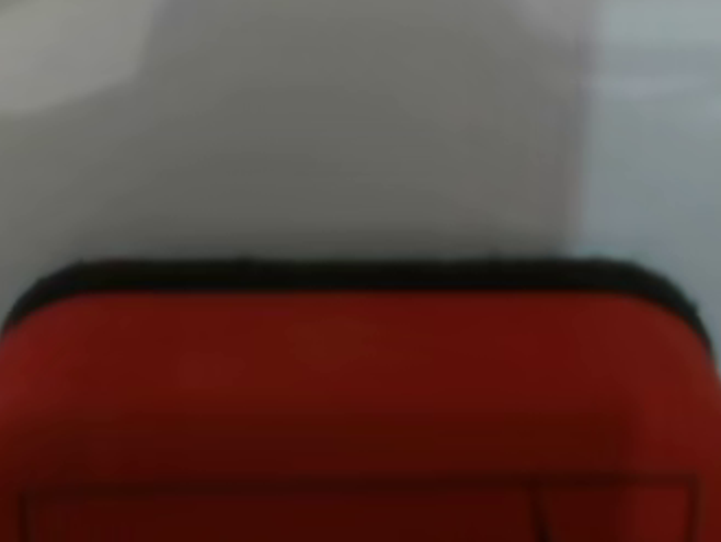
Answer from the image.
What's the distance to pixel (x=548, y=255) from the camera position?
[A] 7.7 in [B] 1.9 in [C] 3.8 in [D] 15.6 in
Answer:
[C]
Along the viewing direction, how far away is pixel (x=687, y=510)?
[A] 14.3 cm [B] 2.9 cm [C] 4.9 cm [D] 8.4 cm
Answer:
[D]
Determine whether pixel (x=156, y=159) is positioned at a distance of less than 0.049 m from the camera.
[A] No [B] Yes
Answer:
[A]
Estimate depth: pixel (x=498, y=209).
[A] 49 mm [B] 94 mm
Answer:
[B]
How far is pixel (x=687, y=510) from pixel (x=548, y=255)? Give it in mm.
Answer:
21 mm
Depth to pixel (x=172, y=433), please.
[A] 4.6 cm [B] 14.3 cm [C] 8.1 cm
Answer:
[C]
